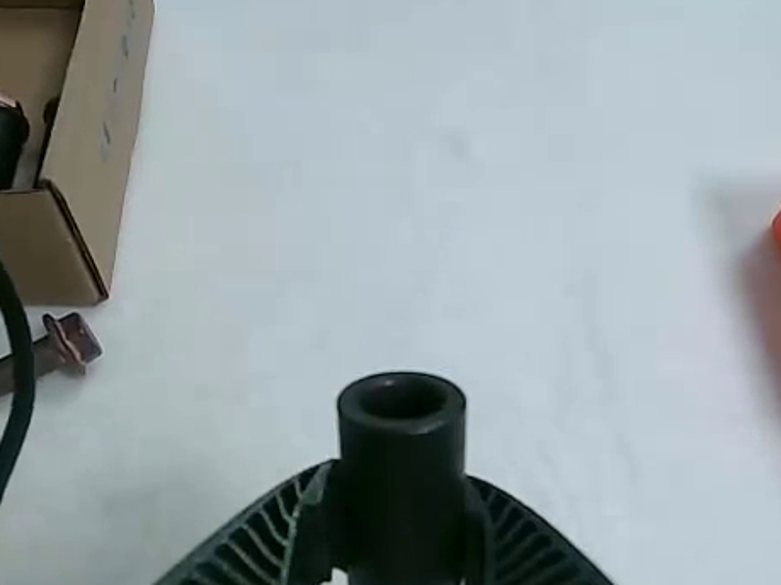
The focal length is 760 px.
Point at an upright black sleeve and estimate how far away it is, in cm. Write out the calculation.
Pixel: (402, 429)
Endpoints: (338, 497), (469, 503)
Size in pixels = √((469 − 338)² + (503 − 497)²) = 131 px
Actual size ≈ 2.2 cm
Depth = focal length × actual size / size in pixels = 760 × 2.2 / 131 = 12.8 cm
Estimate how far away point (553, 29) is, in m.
0.334
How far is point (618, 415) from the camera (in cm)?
24.1
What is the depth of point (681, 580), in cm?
21.5
